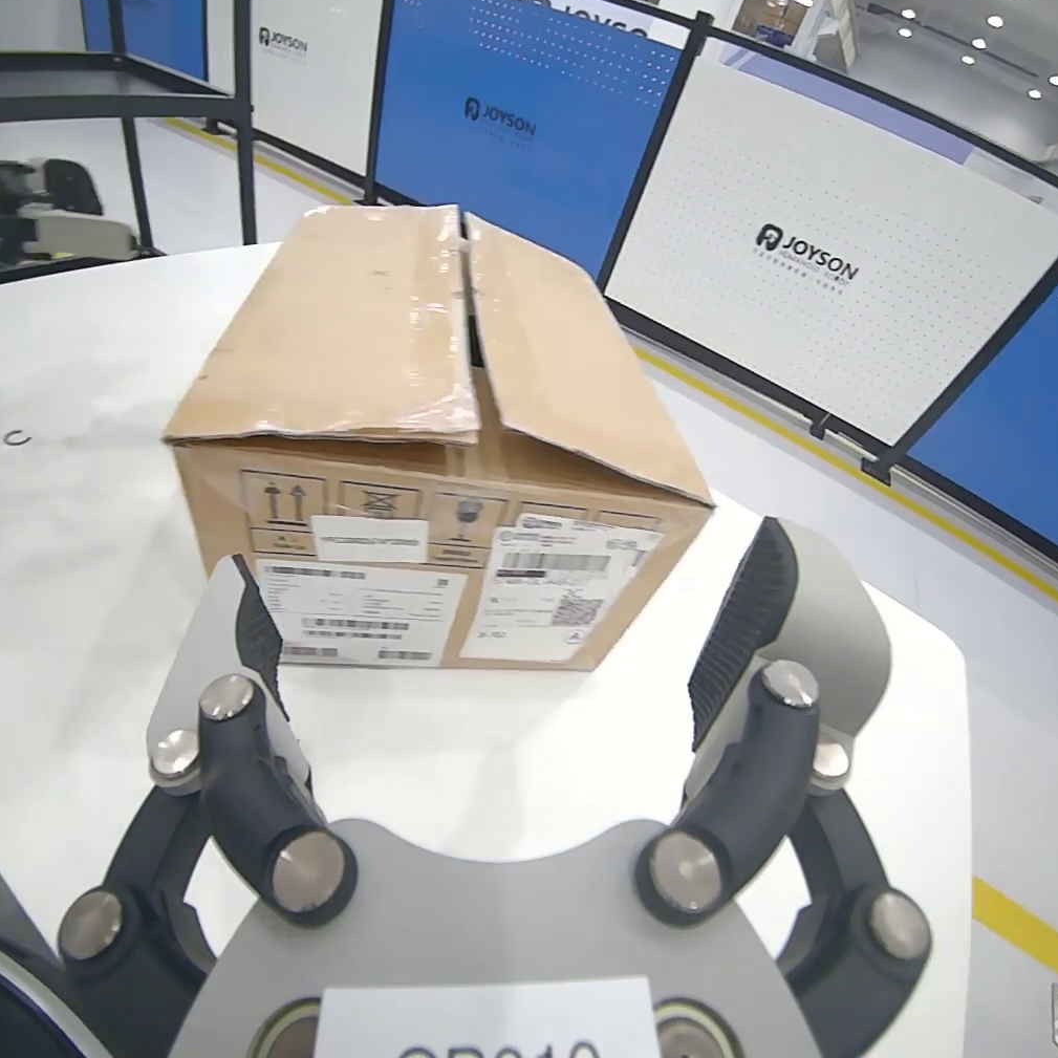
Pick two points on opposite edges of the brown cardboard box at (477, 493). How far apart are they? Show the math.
Real size ~ 26.1 cm
Edge pixels: (229, 328), (643, 604)
Size in pixels = sqrt((643 - 229)**2 + (604 - 328)**2) = 498 px
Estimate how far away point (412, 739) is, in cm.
29.7
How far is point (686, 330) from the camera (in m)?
2.370
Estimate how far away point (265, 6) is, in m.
2.473
